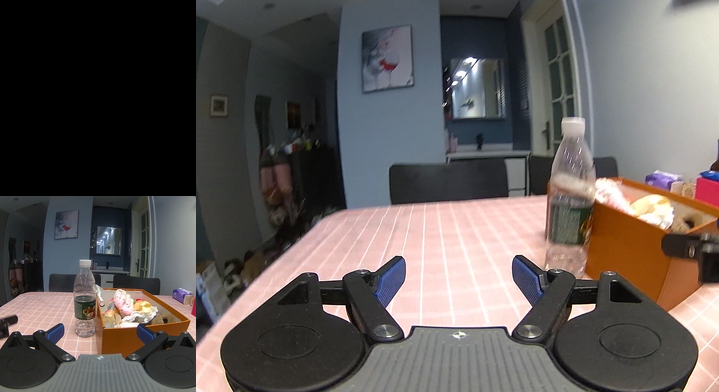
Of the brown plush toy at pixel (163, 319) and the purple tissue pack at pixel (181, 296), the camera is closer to the brown plush toy.
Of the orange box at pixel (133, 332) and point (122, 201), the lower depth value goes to the orange box at pixel (133, 332).
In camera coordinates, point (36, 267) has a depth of 10.4 feet.
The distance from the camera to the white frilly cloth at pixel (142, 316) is 1.0 feet.
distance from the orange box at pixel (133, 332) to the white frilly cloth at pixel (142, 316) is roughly 0.5 feet
